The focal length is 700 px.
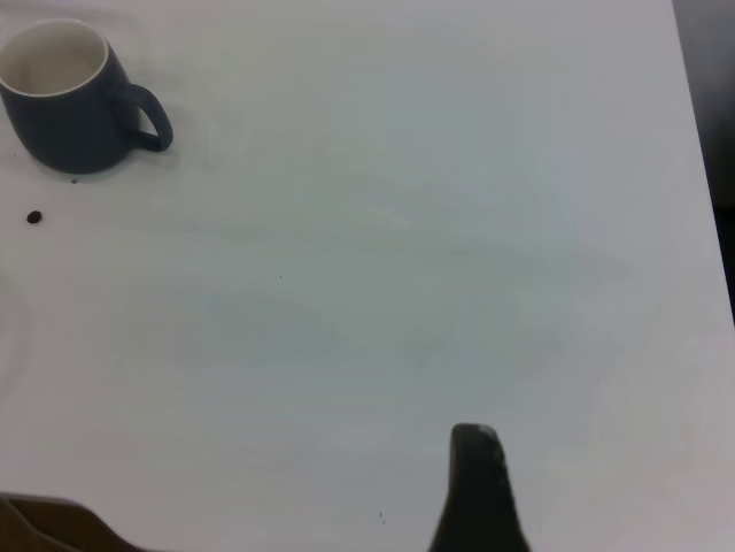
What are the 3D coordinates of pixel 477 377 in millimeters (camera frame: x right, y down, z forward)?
(81, 67, 487)

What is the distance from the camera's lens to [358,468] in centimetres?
45.4

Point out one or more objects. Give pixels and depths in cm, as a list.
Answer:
- grey cup (68,98): 48.3 cm

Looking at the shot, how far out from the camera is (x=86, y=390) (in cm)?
47.3

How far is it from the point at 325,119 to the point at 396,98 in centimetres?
6.6

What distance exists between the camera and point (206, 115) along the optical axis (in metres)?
0.590

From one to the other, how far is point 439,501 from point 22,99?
38.8 cm

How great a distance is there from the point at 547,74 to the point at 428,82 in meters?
0.107

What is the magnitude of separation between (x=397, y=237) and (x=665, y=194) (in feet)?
0.725

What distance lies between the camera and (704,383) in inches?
19.31

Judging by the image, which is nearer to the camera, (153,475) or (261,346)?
(153,475)

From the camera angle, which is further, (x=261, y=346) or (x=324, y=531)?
(x=261, y=346)

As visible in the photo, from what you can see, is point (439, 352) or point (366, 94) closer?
point (439, 352)

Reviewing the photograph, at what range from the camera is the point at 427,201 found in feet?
1.824

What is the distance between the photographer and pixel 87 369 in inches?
18.89

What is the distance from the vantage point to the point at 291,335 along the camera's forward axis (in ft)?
1.631

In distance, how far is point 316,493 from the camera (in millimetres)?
446

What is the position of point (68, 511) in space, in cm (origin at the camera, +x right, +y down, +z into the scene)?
(-18.1, 14.2, 43.6)
